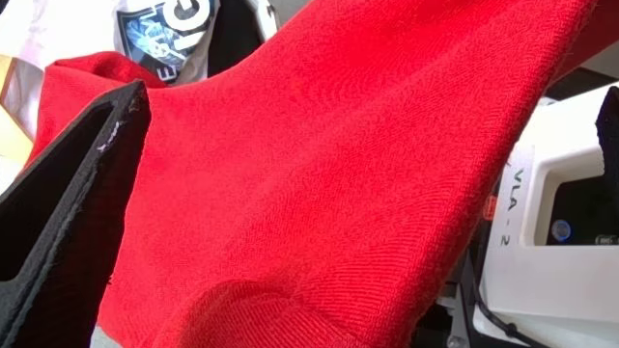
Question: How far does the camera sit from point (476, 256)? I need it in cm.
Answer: 51.8 cm.

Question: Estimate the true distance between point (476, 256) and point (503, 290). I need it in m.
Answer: 0.055 m.

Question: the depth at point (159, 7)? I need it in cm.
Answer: 62.6 cm.

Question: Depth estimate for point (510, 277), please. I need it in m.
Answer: 0.462 m.

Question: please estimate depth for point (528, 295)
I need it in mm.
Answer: 430 mm.

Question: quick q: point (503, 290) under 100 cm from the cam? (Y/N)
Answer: Y.

